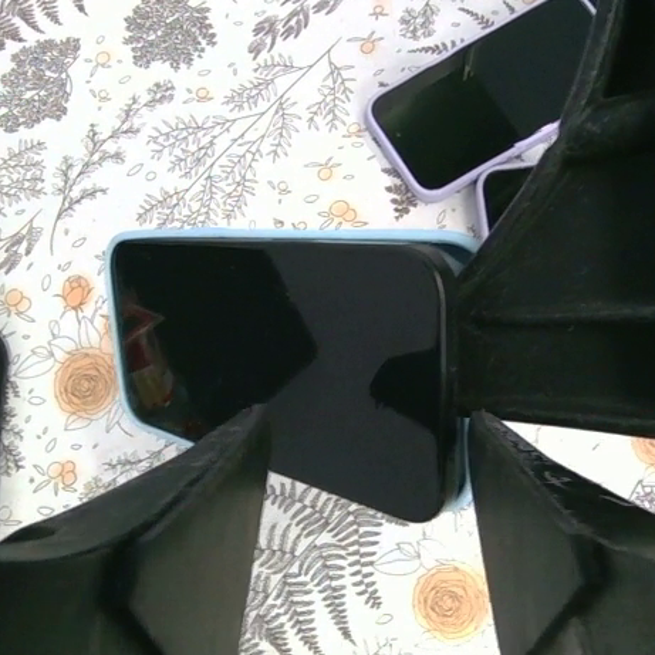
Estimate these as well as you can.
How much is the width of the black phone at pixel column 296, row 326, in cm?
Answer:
Looks like 6.6 cm.
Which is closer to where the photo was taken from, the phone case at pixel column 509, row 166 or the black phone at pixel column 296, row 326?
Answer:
It's the black phone.
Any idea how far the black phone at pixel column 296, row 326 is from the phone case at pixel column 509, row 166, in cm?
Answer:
That's roughly 23.1 cm.
